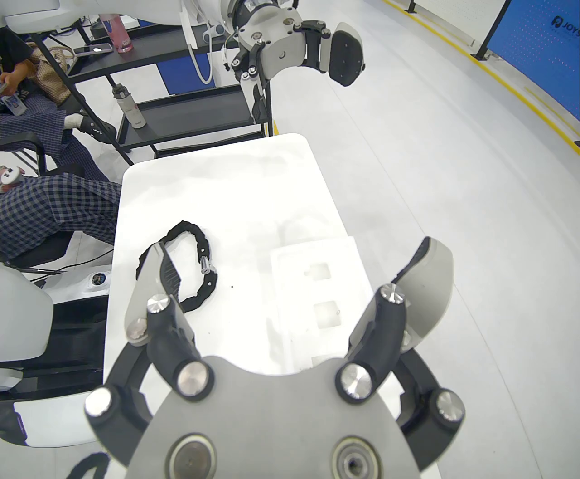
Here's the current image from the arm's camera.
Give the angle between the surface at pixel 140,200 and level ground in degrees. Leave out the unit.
0
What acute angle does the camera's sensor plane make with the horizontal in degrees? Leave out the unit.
24
